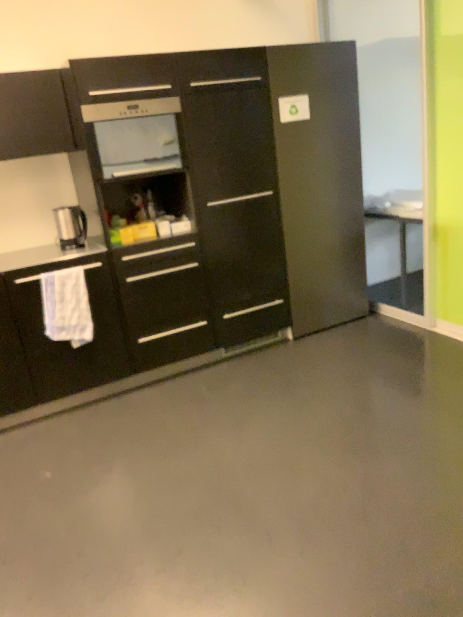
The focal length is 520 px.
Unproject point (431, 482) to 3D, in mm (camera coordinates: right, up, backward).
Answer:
(812, -728, -2098)

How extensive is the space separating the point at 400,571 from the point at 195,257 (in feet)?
6.63

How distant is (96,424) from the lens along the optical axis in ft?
9.47

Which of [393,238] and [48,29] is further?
[393,238]

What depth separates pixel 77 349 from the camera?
297cm

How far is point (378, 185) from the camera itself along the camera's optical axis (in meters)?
4.41

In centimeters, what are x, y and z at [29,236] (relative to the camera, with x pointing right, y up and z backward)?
(-128, 42, -330)

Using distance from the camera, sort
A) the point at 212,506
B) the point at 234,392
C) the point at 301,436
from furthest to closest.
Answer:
the point at 234,392 → the point at 301,436 → the point at 212,506

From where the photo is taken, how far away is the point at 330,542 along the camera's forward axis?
6.09ft

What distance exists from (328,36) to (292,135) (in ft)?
4.09

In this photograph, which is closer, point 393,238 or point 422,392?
point 422,392

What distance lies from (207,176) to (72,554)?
82.4 inches

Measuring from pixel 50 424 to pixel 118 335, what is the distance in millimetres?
624

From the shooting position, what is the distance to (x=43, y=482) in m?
2.42

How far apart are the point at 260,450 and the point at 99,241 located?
66.6 inches

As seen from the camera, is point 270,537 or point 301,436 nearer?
point 270,537

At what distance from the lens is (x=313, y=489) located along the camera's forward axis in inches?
84.4

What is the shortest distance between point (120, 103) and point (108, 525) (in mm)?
2073

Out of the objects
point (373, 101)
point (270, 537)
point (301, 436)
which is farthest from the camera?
point (373, 101)

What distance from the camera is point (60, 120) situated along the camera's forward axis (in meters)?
2.89

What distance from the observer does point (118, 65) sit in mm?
2736

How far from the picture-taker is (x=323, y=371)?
3.18 metres

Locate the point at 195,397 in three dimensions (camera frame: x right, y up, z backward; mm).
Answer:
(-206, -565, -3057)
